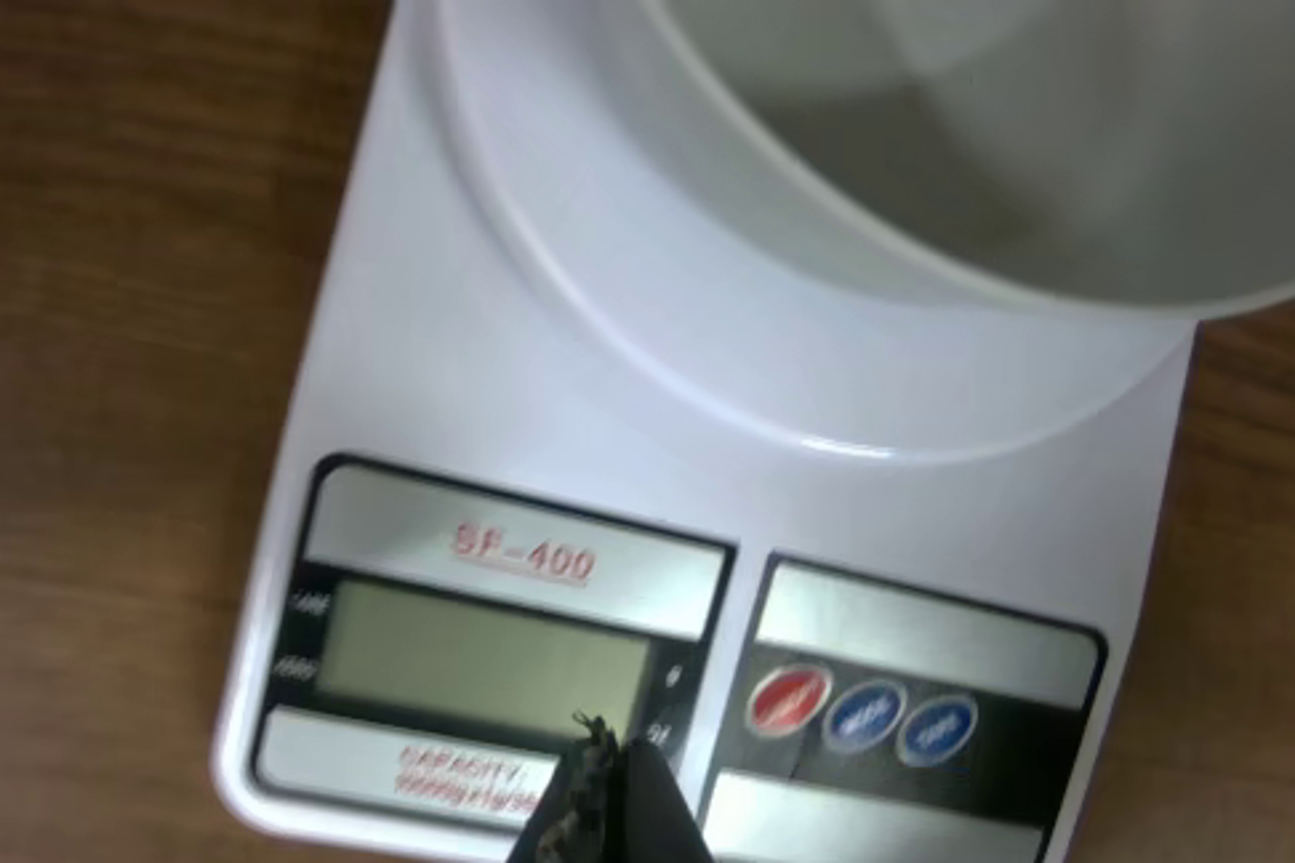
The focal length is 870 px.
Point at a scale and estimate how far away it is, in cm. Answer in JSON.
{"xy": [696, 496], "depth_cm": 14.2}
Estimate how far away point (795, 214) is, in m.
0.090
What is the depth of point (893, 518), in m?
0.149
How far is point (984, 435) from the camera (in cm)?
13.9
